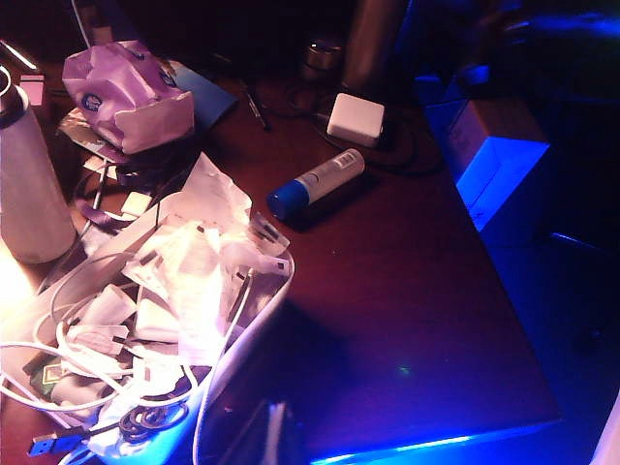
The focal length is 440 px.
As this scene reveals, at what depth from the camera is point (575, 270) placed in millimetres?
1585

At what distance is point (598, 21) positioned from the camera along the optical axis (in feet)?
1.087

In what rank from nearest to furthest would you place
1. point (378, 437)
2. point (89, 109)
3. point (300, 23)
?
1. point (378, 437)
2. point (89, 109)
3. point (300, 23)

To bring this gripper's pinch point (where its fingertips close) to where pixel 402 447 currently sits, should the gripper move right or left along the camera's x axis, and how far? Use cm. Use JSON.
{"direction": "right", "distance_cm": 8.9}

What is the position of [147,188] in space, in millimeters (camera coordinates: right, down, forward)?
(-204, -54, 529)

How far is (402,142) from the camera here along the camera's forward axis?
27.07 inches

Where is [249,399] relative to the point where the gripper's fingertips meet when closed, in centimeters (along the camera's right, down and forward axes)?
(-5.6, 11.9, 32.1)

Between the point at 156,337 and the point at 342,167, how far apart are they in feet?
1.043

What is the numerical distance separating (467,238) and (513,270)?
1.061 metres

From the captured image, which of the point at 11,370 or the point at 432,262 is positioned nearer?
the point at 11,370

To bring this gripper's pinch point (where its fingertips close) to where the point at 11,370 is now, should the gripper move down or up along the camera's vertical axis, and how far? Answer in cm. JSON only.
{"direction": "down", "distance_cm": 6.3}

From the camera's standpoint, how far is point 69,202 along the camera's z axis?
0.500 meters

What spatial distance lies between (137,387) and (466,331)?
35.3 cm

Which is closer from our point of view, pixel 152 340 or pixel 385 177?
pixel 152 340

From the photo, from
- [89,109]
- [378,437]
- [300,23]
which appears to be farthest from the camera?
[300,23]

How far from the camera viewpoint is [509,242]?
5.335 feet

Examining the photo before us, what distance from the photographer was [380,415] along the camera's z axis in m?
0.433

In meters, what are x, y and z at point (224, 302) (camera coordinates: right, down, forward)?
(-0.083, 0.061, 0.390)

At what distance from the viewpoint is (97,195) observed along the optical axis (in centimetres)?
51.0

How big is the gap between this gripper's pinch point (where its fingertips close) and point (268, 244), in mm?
318

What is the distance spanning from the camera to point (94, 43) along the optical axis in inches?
24.18

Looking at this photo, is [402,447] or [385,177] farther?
[385,177]

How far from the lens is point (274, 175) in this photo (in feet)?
1.938

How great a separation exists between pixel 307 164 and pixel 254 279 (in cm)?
24.3

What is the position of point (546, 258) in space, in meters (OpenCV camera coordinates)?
(0.824, 0.088, 1.594)

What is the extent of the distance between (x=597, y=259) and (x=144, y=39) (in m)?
1.658

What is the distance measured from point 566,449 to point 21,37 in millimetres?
1480
